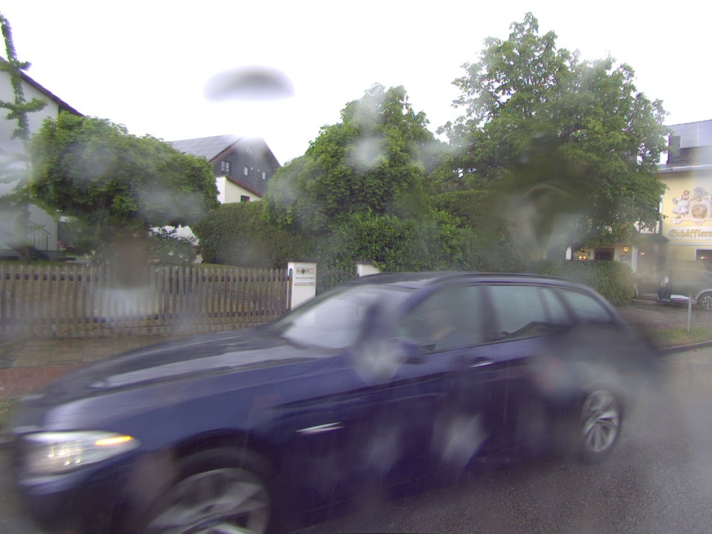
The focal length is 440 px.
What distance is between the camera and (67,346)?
7009 millimetres

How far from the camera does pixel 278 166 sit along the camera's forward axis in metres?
10.3

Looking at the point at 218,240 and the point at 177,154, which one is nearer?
the point at 177,154

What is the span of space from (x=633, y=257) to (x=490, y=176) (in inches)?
616

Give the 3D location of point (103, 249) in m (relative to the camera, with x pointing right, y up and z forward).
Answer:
(-6.89, 0.45, 12.56)

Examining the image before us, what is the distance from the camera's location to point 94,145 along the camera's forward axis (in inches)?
397

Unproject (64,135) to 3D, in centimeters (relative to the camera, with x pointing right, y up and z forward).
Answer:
(-635, 277, 1008)

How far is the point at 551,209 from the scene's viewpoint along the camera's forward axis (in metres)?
15.5

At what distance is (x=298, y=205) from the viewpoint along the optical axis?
31.8 ft

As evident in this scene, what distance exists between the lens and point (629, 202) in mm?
13434

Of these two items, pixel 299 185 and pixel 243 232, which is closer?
pixel 299 185

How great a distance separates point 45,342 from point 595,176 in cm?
1342

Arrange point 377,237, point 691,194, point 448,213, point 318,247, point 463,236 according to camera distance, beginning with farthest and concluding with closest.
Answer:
point 691,194, point 448,213, point 463,236, point 318,247, point 377,237

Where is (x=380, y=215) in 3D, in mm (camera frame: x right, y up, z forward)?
(551, 1097, 9747)

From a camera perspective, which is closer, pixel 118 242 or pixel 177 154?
pixel 177 154

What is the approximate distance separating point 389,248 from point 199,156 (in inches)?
222

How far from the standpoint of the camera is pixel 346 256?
32.1ft

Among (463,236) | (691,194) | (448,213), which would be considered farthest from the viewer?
(691,194)

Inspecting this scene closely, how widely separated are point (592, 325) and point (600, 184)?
1089cm

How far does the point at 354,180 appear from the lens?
31.1 feet

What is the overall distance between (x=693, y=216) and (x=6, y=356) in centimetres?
2892

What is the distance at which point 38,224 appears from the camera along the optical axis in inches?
623

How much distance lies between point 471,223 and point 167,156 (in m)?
8.04
